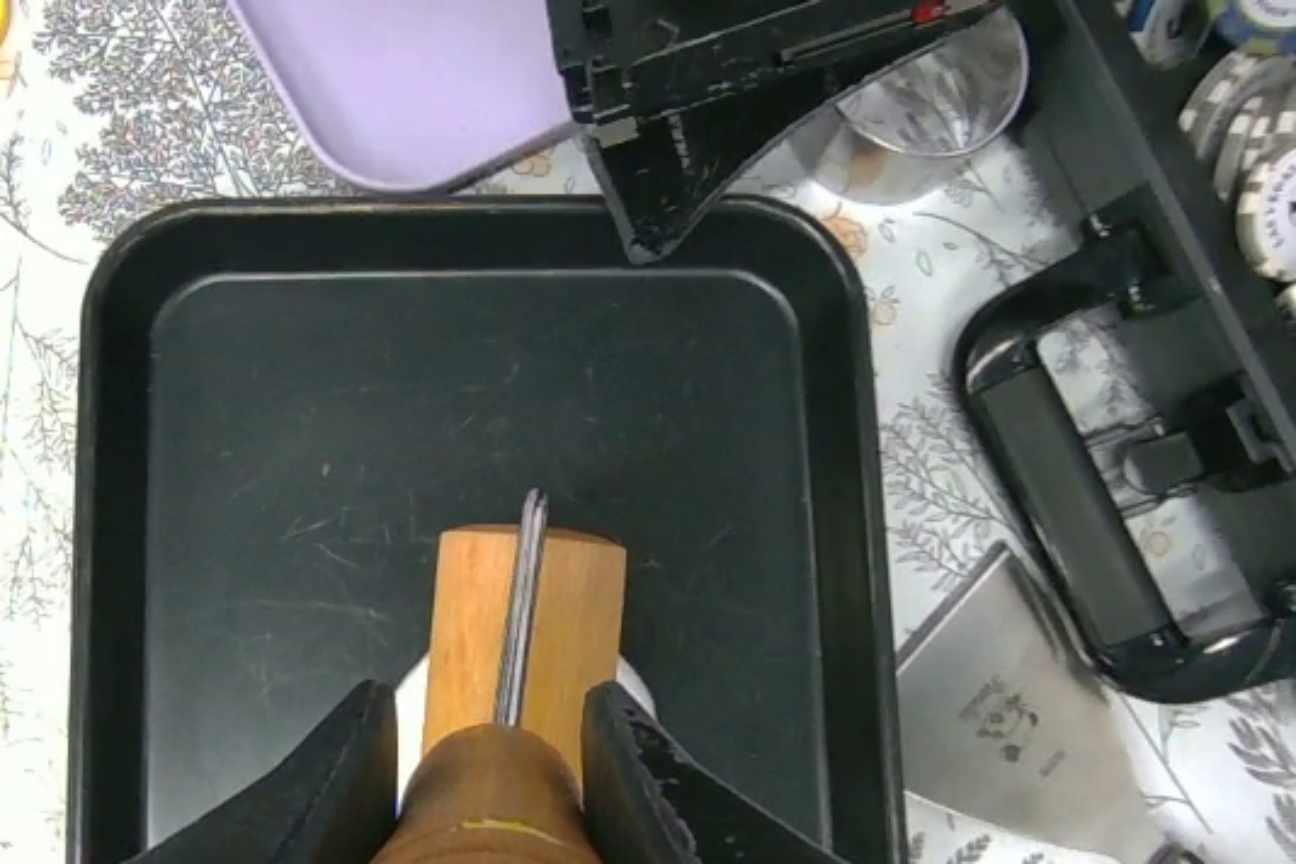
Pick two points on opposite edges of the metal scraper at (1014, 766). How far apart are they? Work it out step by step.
Actual span ~ 6.3 cm
Edge pixels: (947, 807), (1111, 708)
Apparent span = sqrt((1111 - 947)**2 + (807 - 708)**2) = 192 px
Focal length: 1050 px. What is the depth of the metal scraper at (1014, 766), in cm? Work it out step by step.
Depth = focal length * actual span / apparent span = 1050 * 6.3 / 192 = 34.5 cm
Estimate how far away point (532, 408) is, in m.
0.341
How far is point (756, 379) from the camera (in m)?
0.345
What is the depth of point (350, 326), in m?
0.342
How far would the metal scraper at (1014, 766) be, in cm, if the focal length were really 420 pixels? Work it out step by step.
Depth = focal length * actual span / apparent span = 420 * 6.3 / 192 = 13.8 cm
